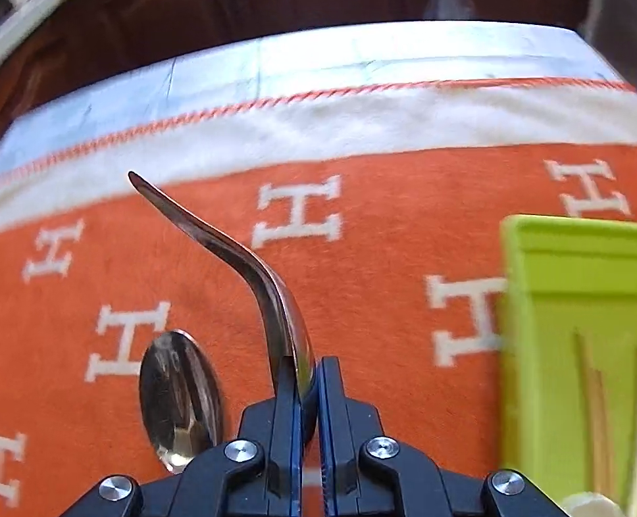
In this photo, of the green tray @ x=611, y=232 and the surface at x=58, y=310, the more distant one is the surface at x=58, y=310.
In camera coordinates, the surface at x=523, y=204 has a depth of eight inches.
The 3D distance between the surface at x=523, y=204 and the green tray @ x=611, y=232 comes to three inches.
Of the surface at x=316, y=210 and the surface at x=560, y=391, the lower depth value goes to the surface at x=560, y=391.
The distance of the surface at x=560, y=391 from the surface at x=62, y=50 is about thirty-four inches.
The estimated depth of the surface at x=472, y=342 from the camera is six inches.
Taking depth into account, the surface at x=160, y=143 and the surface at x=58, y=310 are six inches apart.
